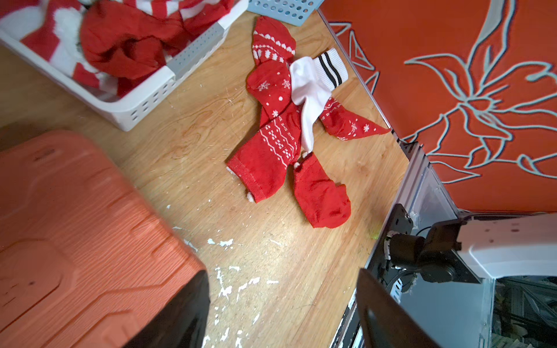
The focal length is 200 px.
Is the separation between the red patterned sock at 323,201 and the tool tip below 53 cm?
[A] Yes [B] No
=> [A] Yes
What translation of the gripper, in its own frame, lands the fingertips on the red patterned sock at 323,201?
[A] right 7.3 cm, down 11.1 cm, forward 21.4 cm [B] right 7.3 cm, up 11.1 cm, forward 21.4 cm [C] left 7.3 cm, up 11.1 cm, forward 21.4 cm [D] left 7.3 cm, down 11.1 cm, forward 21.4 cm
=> [A] right 7.3 cm, down 11.1 cm, forward 21.4 cm
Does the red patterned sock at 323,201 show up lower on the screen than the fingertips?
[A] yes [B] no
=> [B] no
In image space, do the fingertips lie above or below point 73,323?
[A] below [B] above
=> [B] above
